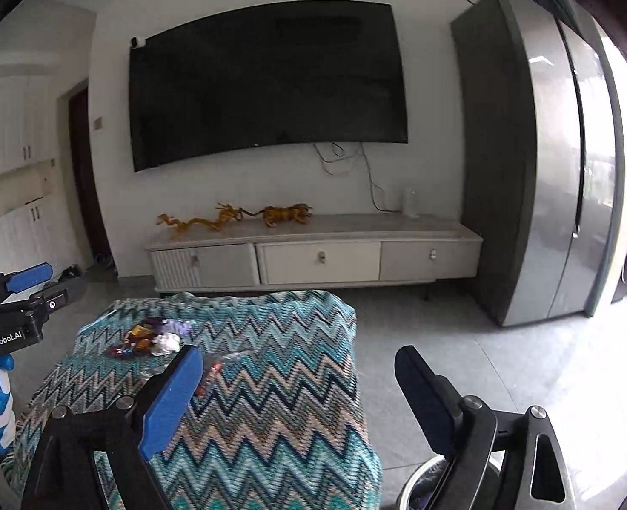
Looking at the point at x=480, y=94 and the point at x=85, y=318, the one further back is the point at x=85, y=318.
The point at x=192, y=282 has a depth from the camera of 1.3 m.
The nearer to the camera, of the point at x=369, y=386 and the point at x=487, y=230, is the point at x=369, y=386.
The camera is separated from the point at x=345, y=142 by 1.3 m.
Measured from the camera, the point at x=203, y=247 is 1.2 m away.
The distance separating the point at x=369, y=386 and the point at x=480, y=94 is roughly 1.5 m.
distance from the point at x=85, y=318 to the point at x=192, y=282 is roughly 1.0 m
